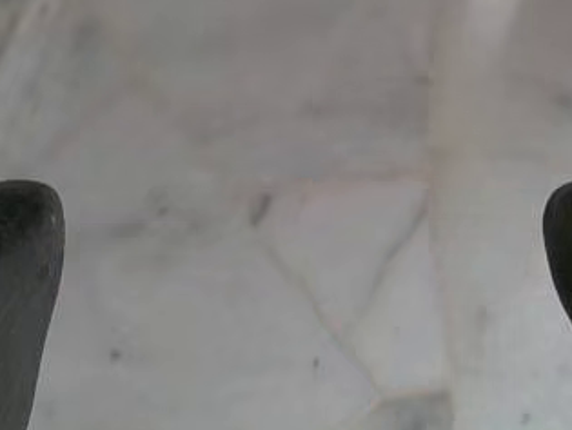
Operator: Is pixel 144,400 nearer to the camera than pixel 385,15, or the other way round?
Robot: pixel 144,400
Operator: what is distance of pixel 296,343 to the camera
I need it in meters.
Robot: 0.694 meters
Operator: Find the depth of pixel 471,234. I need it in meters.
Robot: 0.725 meters
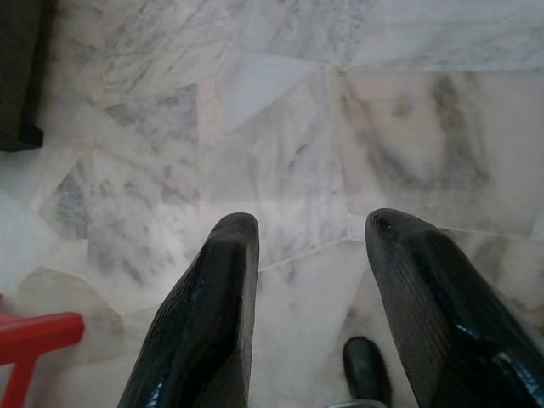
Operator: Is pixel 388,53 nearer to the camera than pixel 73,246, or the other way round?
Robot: pixel 388,53
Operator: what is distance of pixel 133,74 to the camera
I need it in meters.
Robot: 0.951 meters
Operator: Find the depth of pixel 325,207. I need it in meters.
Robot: 0.722 meters
